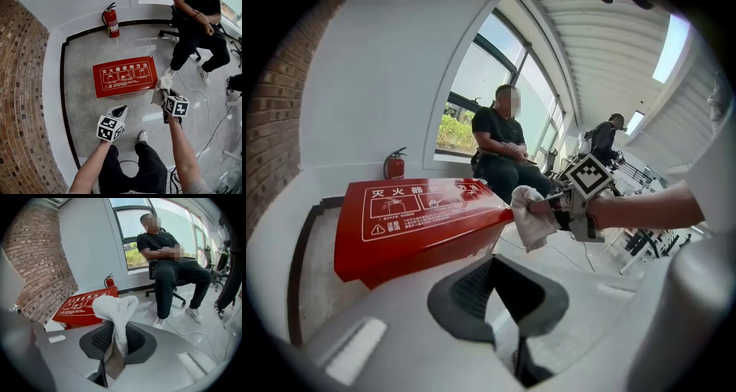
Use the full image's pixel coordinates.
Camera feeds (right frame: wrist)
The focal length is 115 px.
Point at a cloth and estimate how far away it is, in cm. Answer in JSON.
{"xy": [531, 221], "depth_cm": 28.2}
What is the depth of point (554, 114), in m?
2.562
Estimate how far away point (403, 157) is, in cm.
80.2
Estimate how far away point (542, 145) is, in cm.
299.4
